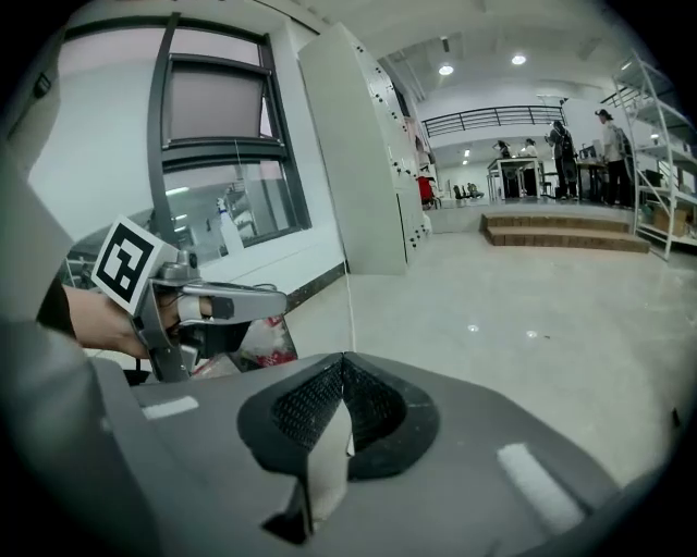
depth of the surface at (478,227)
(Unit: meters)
1.51
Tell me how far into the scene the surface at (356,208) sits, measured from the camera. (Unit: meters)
0.96
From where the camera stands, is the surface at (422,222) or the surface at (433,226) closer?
surface at (422,222)
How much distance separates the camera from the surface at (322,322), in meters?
0.70
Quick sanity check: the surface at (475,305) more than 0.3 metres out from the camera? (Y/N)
Y.
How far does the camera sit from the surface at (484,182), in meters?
4.90
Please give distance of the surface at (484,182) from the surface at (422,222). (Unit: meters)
6.80
